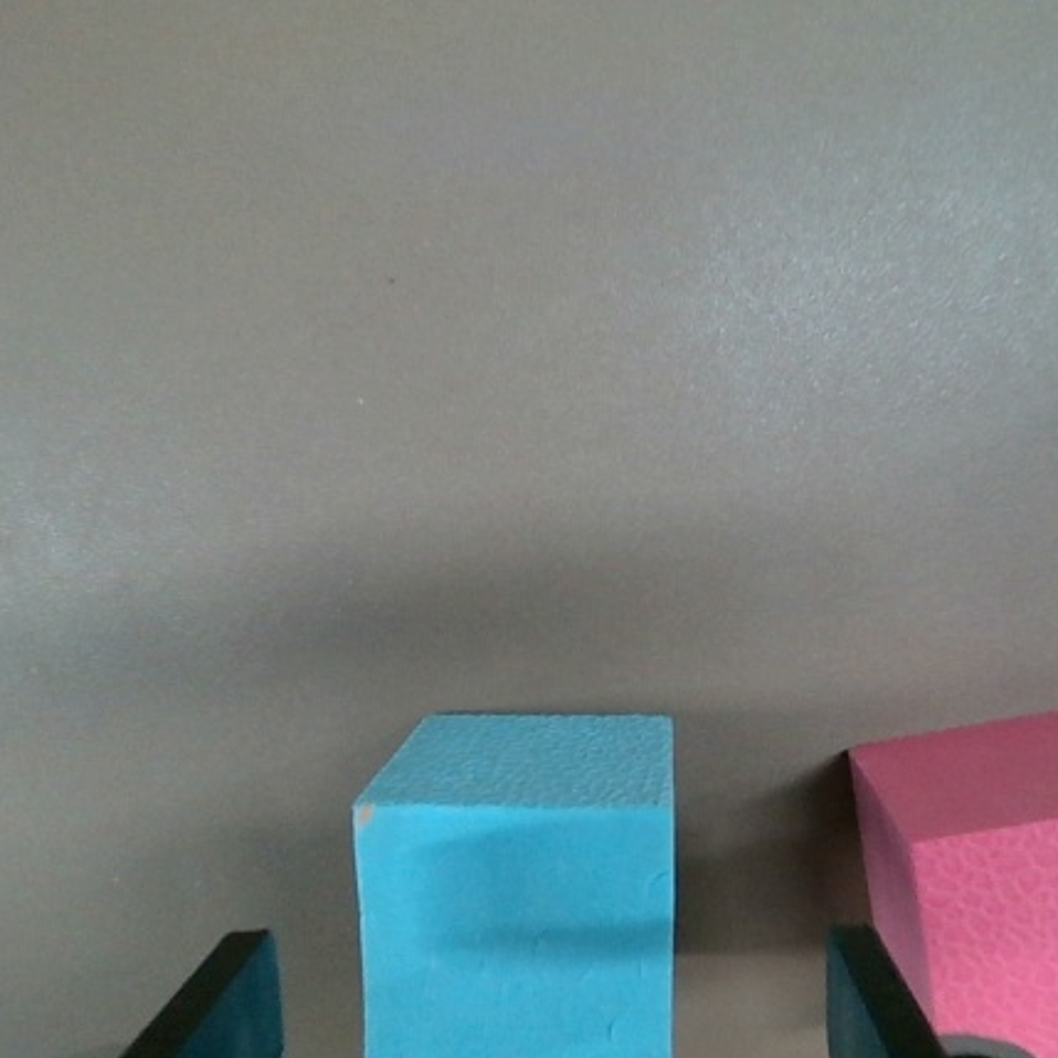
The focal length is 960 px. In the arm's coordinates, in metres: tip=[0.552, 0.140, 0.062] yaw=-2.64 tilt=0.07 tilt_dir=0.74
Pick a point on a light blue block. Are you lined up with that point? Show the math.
Light blue block: at (509, 832)
Going straight down, the gripper lands at: (560, 920)
Gap right in the image ≈ -0.009 m
Gap up in the image ≈ 0.016 m
Image right, in the arm's axes = (cos(yaw), sin(yaw)) = (cos(-2.64), sin(-2.64)) = (-0.877, -0.481)
Image up, in the arm's axes = (-sin(yaw), cos(yaw)) = (0.481, -0.877)
Move = gap right × image right + gap up × image up = -0.009 × (-0.877, -0.481) + 0.016 × (0.481, -0.877) = (0.016, -0.010) m
Goal = tip + move = (0.552, 0.140) + (0.016, -0.010) = (0.568, 0.130) m
Distance to move = √(0.016² + (-0.010)²) = 0.019 m
Lined up (within 0.02 m)? 0.019 < 0.02, so yes
